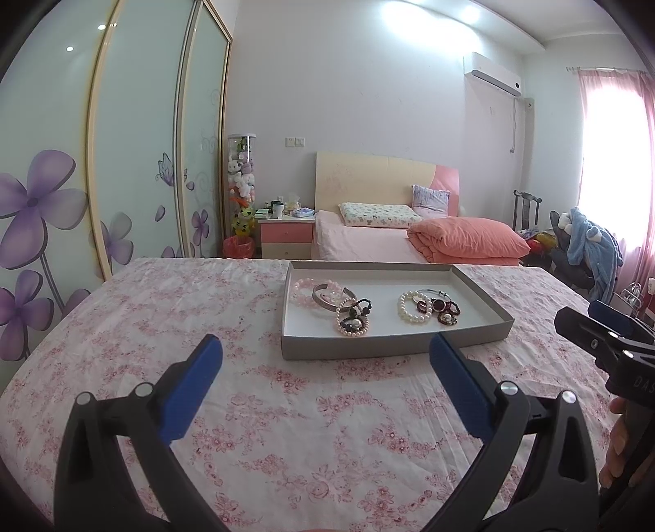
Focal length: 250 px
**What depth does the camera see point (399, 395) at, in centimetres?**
22.6 centimetres.

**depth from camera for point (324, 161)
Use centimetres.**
211.2 centimetres.

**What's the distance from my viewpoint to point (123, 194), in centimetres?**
79.4 centimetres.

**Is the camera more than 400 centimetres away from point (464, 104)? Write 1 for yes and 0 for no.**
0

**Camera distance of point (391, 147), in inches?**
85.3 inches.

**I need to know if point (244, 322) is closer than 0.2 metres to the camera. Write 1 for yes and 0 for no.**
0

